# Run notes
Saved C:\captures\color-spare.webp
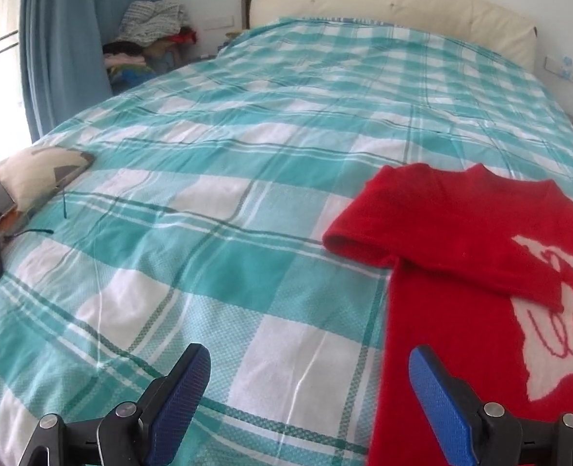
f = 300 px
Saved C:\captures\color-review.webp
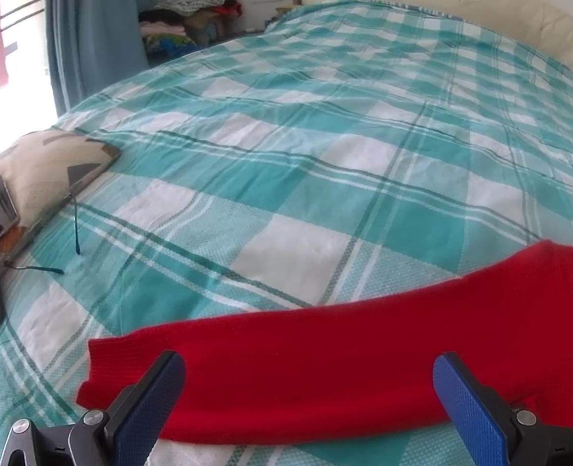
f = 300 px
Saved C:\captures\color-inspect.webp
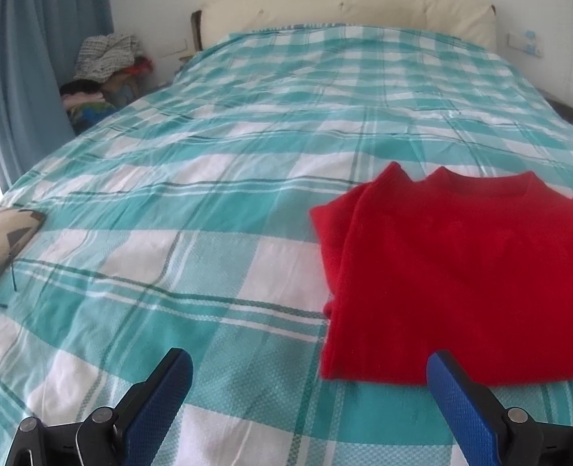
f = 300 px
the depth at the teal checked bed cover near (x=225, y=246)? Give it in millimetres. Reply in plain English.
Roughly 286 mm.

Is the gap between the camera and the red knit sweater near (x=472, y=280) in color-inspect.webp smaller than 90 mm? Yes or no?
no

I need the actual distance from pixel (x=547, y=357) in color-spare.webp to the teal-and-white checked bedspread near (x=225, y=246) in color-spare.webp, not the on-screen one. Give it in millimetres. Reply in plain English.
~302 mm

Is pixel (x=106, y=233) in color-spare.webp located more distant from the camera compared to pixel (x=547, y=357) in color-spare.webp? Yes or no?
yes

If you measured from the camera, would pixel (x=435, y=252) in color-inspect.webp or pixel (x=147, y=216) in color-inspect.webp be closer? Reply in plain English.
That's pixel (x=435, y=252) in color-inspect.webp.

